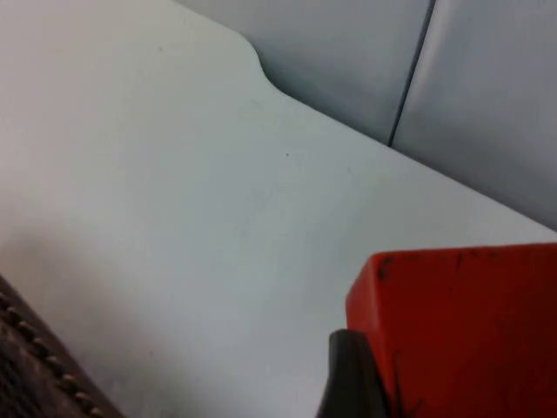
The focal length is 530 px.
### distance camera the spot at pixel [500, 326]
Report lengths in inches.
about 3.6 in

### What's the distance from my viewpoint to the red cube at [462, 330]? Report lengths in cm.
about 9.0 cm

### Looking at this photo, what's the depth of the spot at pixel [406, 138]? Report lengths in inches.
about 16.0 in

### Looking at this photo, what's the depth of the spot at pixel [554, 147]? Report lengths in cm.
about 33.4 cm

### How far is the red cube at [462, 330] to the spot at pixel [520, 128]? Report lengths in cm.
about 28.4 cm

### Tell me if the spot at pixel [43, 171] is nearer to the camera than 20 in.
yes

